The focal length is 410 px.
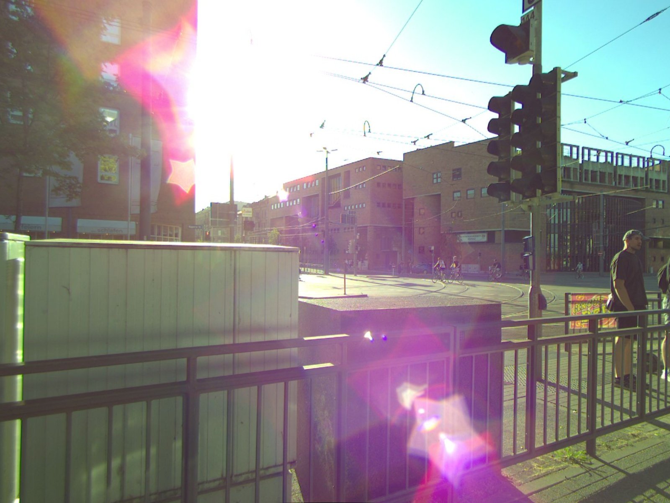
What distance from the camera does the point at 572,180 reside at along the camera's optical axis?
67.6 m

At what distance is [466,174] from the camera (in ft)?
221

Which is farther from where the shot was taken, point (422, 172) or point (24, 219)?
point (422, 172)

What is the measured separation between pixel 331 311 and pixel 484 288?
1244 cm

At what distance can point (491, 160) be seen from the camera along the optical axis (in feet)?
16.9

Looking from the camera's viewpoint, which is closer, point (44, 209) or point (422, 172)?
point (44, 209)

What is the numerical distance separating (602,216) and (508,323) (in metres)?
68.1

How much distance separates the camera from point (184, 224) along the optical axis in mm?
27280

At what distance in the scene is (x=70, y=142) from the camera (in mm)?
11996

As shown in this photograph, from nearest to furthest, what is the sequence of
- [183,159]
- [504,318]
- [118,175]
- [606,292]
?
[606,292] → [504,318] → [118,175] → [183,159]

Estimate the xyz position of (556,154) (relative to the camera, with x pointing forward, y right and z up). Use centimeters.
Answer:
(460, 245, 103)

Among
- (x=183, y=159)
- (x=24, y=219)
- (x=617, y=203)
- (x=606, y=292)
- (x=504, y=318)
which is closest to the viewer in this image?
(x=606, y=292)

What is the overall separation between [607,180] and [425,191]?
101 ft

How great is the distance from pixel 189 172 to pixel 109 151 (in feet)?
50.2

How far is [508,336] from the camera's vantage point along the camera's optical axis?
8524 millimetres

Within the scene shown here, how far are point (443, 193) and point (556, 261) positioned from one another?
20359 mm

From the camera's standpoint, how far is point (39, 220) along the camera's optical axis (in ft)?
75.7

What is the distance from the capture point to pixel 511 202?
540cm

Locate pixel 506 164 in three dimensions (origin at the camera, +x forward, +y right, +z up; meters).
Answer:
(5.06, 2.09, 1.01)

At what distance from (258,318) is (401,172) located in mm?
70364

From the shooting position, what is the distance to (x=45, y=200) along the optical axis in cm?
1963

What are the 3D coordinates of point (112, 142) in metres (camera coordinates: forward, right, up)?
(12.62, -6.84, 3.20)

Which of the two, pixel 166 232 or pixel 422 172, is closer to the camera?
pixel 166 232
